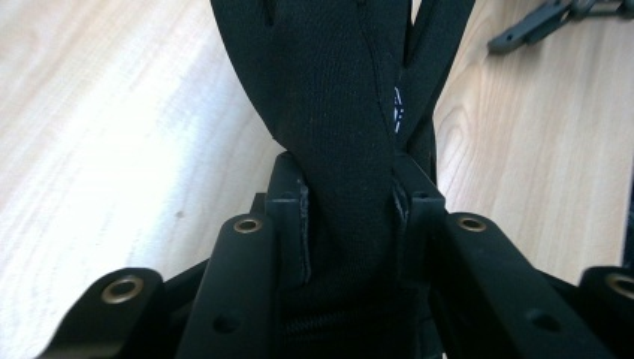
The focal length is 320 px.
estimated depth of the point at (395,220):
8.7 centimeters
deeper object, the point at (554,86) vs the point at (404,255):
The point at (554,86)
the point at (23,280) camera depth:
14.5 centimeters
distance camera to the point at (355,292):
9.1 centimeters
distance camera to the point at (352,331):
9.4 centimeters
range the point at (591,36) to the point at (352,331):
28.4 centimeters
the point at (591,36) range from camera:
23.8 centimeters
